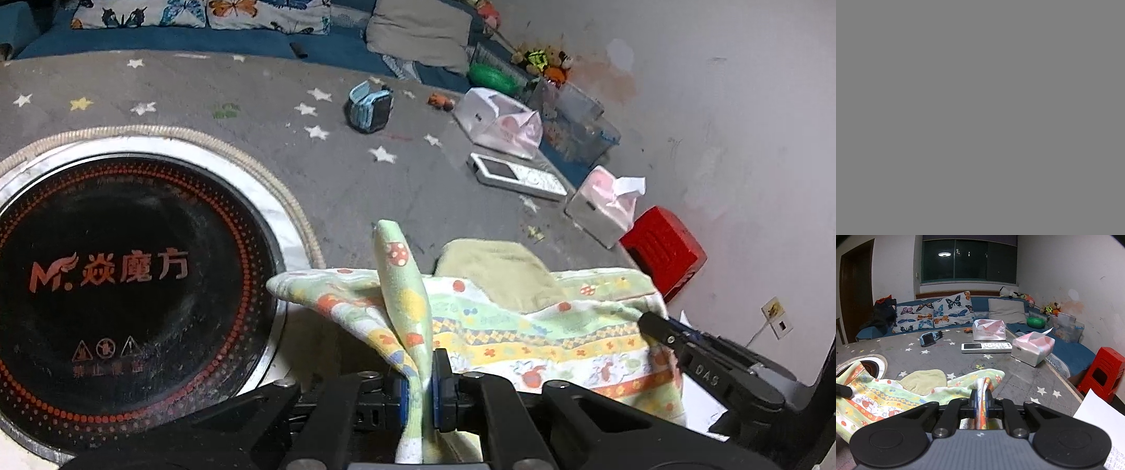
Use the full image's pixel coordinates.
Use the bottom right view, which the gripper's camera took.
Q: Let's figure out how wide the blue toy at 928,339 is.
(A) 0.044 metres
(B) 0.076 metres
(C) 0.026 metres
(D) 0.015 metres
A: A
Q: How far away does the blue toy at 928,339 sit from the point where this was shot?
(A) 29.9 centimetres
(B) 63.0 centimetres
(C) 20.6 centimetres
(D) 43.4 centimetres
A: D
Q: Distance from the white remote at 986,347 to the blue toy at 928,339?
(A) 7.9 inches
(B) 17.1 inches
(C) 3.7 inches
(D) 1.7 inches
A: A
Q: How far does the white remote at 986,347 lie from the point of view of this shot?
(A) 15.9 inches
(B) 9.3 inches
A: A
